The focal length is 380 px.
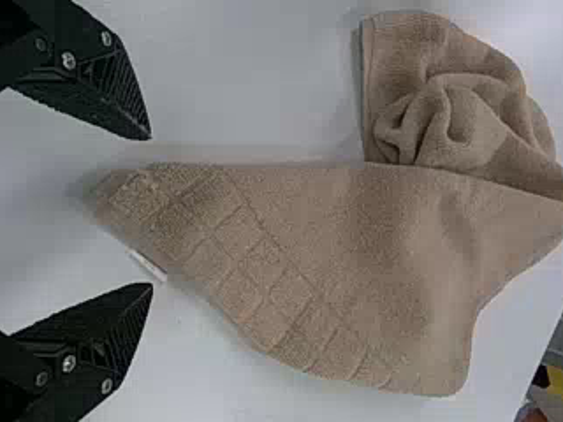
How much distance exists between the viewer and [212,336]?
25.5 cm

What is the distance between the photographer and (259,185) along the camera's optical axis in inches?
9.96

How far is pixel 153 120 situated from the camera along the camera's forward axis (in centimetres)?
23.0

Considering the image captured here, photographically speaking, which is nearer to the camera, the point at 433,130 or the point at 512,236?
the point at 433,130

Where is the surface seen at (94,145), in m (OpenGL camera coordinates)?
(-0.105, 0.037, -0.216)

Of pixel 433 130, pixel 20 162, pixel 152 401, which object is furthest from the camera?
pixel 433 130

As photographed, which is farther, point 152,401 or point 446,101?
point 446,101

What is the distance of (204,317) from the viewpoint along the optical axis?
0.828 feet

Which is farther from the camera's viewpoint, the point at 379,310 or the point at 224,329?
the point at 379,310

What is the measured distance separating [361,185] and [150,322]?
171 mm

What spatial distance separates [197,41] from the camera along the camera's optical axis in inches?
9.49

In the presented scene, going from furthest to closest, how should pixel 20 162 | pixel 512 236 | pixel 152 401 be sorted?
pixel 512 236, pixel 152 401, pixel 20 162

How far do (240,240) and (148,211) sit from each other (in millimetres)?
59

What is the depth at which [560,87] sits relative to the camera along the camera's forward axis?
18.38 inches

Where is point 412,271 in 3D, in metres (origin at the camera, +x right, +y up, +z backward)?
(0.101, -0.047, -0.292)

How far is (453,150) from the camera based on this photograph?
27.7cm

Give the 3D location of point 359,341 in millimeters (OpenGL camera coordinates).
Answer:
(58, -97, -282)

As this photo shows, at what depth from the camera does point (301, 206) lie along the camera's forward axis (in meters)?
0.269

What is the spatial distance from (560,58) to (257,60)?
426 millimetres

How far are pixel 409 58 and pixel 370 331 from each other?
0.707 feet

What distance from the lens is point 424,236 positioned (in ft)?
0.958

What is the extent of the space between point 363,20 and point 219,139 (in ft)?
0.532

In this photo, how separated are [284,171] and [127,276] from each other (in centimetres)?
12.0
